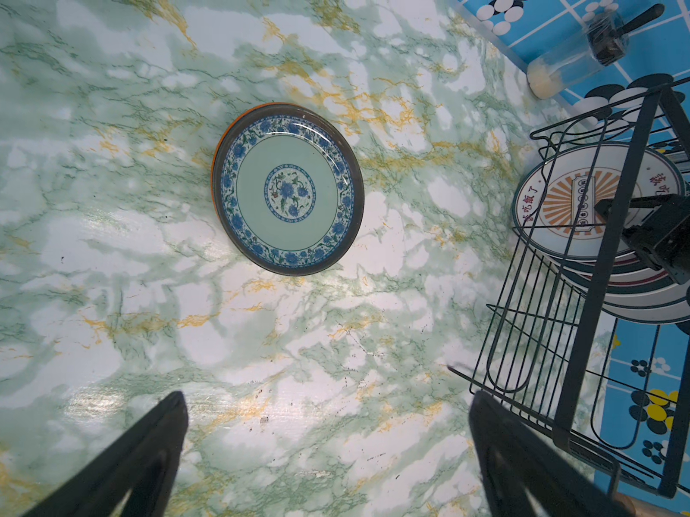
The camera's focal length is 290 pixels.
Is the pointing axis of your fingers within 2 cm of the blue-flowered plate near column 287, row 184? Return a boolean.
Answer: False
